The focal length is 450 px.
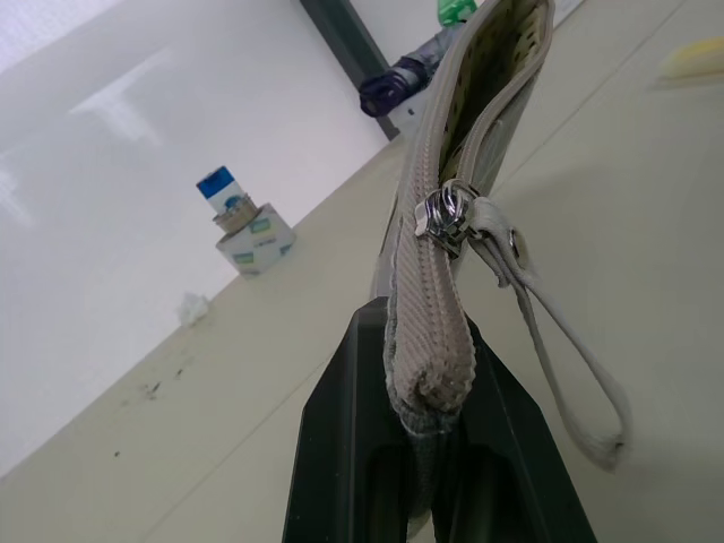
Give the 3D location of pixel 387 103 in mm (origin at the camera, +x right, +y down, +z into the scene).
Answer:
(34, -232, 604)

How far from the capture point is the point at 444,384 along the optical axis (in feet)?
0.19

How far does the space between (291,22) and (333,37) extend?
0.09 metres

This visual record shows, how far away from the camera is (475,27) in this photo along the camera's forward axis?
0.365ft

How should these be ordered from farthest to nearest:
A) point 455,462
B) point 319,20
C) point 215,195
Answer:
point 319,20 → point 215,195 → point 455,462

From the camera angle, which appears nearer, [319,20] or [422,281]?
[422,281]

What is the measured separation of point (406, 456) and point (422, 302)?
2.1cm

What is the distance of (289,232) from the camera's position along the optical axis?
58.8 centimetres

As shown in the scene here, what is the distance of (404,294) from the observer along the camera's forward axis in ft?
0.22

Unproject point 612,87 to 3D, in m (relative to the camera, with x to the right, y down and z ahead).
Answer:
(0.206, -0.154, 0.365)

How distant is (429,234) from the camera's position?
73 mm

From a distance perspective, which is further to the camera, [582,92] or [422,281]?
[582,92]

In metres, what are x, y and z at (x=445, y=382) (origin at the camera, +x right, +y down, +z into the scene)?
(0.011, 0.014, 0.059)

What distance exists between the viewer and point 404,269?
0.07 m

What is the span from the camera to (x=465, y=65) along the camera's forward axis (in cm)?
10.8

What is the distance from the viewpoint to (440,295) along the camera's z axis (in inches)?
2.59

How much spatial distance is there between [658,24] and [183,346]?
0.60 metres

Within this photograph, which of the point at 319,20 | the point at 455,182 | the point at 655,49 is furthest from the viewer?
the point at 319,20

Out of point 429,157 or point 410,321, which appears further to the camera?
point 429,157

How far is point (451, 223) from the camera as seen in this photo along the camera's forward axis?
2.77 inches

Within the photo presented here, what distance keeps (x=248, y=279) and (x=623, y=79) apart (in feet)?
1.54

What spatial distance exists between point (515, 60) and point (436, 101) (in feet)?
0.12

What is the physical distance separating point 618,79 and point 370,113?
0.33 metres
